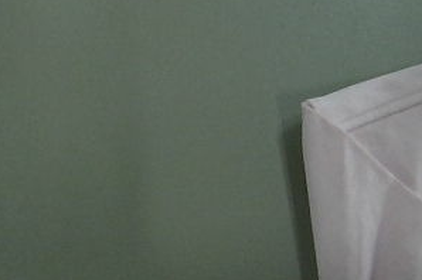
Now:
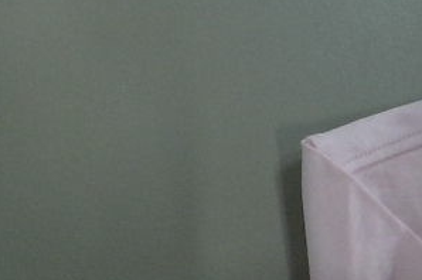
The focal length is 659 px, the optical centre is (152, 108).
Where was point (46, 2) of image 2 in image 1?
out of view
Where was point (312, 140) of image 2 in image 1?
[311, 103]
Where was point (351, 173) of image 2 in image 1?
[346, 131]
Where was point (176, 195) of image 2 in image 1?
[191, 154]
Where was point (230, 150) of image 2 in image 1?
[237, 114]
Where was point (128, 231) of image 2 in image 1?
[149, 185]
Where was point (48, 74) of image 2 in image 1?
[74, 50]
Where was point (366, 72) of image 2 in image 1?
[355, 45]
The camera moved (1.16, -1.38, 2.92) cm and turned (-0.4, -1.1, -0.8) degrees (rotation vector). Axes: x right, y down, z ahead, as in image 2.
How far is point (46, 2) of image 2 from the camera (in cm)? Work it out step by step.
Same point in image 1: out of view, so can't triangulate
Depth ≈ 25.0 cm
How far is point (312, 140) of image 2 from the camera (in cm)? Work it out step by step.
Same point in image 1: (311, 103)
Lens distortion: small
Without the rotation = (311, 103) rotated by (0.4, 1.1, 0.8) degrees = (325, 101)
Shift in y = 101 - 140 = -39 px
Pixels from centre = 101 - 108 = -7 px
Depth = (focal length × move down - pixels from centre × move ahead) / shift = (659 × (-1.38) - (-7) × 2.92) / (-39) = (-909.42 - (-20.44)) / (-39) = -888.98 / (-39) = 22.8 cm
